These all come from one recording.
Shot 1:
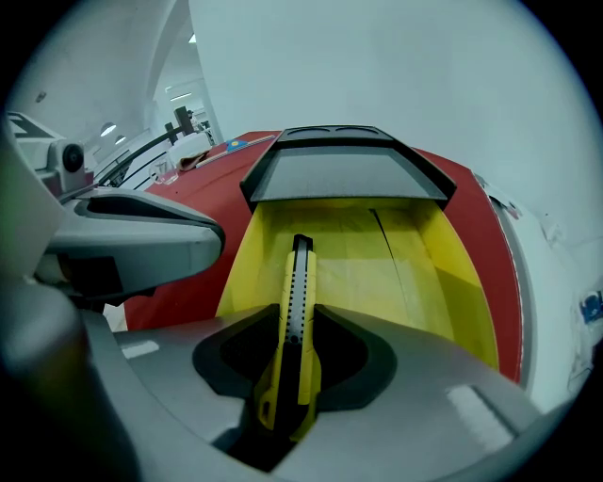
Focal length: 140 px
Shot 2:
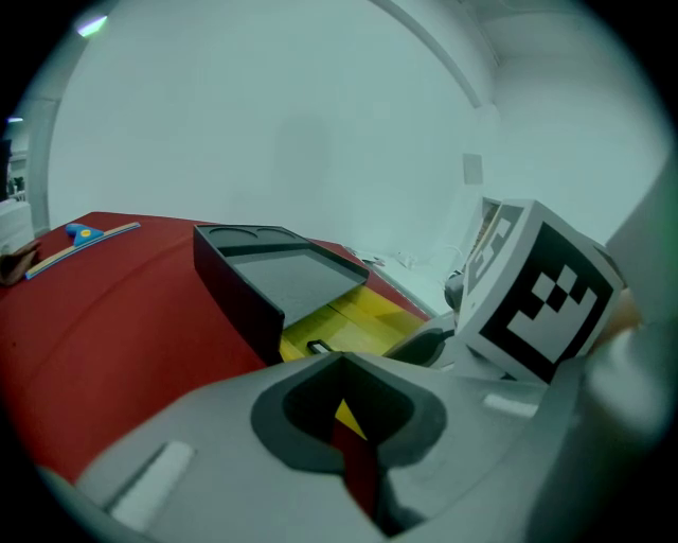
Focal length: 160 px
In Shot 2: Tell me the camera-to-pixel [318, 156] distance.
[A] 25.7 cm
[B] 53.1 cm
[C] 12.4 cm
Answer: B
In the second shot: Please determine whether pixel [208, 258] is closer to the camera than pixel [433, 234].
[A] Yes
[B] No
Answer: A
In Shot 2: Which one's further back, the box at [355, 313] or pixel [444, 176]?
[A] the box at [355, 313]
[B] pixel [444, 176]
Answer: B
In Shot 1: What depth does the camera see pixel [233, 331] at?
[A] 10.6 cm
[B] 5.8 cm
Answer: B
